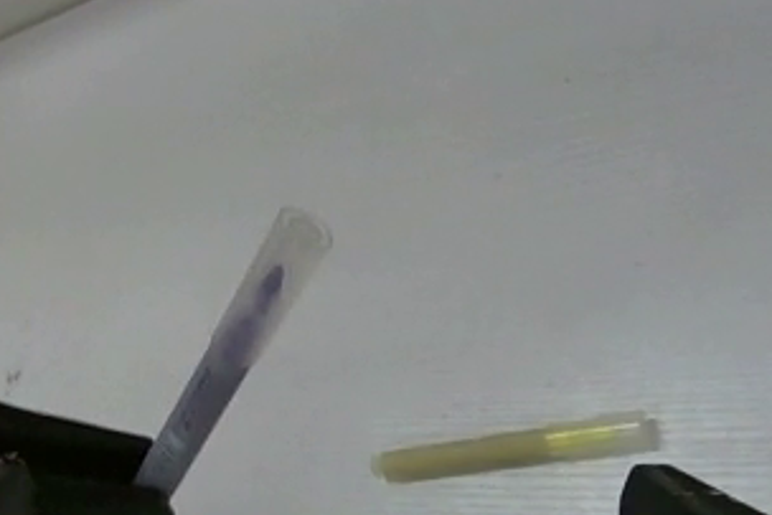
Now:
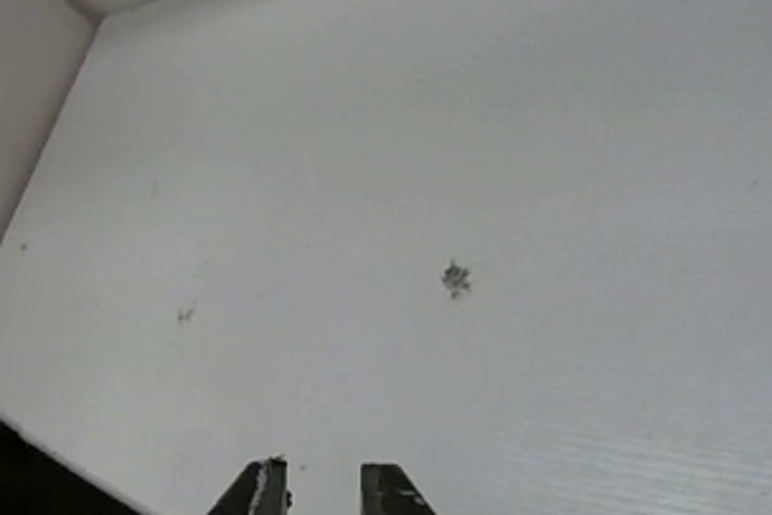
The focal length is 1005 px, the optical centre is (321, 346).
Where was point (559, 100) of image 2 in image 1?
[325, 122]
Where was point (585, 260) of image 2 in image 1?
[368, 266]
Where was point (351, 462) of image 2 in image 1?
[192, 490]
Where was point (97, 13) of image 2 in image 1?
out of view
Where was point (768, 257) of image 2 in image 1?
[519, 240]
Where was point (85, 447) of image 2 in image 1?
out of view
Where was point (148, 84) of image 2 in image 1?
out of view
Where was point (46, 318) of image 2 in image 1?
out of view
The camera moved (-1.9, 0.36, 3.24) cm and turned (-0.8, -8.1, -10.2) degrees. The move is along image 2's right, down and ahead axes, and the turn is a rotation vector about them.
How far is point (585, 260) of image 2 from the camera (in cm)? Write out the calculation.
Match in image 1: (368, 266)
Lens distortion: small
With the camera's turn undone = (368, 266) rotated by (0.8, 8.1, 10.2) degrees = (527, 273)
Parallax in x = 527 - 585 = -58 px
Pixels from centre = 527 - 321 = 206 px
Depth = (focal length × move right - pixels from centre × move ahead) / parallax = (1005 × (-1.9) - 206 × 3.24) / (-58) = (-1909.5 - 667.44) / (-58) = -2576.94 / (-58) = 44.4 cm
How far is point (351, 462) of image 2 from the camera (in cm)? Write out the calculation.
Match in image 1: (192, 490)
Lens distortion: small
With the camera's turn undone = (192, 490) rotated by (0.8, 8.1, 10.2) degrees = (312, 462)
Parallax in x = 312 - 351 = -39 px
Pixels from centre = 312 - 321 = -9 px
Depth = (focal length × move right - pixels from centre × move ahead) / parallax = (1005 × (-1.9) - (-9) × 3.24) / (-39) = (-1909.5 - (-29.16)) / (-39) = -1880.34 / (-39) = 48.2 cm
